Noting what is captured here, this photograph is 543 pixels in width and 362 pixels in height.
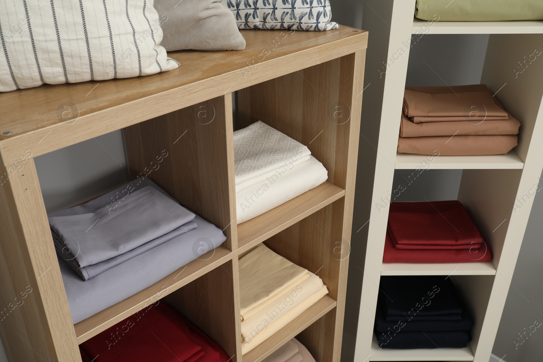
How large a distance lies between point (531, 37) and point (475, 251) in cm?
66

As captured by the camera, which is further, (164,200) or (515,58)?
(515,58)

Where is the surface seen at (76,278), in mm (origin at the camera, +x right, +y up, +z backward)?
(-356, -178, -833)

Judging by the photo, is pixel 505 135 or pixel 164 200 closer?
pixel 164 200

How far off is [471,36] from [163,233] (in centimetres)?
132

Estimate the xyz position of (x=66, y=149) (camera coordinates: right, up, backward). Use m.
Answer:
(-0.49, 0.08, -1.09)

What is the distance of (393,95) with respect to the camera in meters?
1.18

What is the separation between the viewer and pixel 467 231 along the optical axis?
151cm

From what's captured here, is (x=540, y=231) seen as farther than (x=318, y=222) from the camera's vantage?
Yes

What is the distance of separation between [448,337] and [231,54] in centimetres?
126

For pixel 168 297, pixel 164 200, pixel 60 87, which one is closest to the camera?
pixel 60 87

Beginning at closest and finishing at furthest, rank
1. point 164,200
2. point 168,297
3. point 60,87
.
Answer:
point 60,87
point 164,200
point 168,297

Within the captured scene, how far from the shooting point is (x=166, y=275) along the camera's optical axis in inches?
35.1

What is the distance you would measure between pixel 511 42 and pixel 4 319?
4.94ft

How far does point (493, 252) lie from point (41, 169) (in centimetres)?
133

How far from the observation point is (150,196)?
101 centimetres

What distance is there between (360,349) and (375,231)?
485mm

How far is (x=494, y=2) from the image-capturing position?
1.09m

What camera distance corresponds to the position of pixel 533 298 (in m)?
1.82

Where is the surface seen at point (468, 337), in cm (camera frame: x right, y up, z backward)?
(69, -55, -160)

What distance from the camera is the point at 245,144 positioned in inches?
48.6

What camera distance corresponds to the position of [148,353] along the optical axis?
106 centimetres

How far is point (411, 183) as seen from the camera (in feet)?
6.17
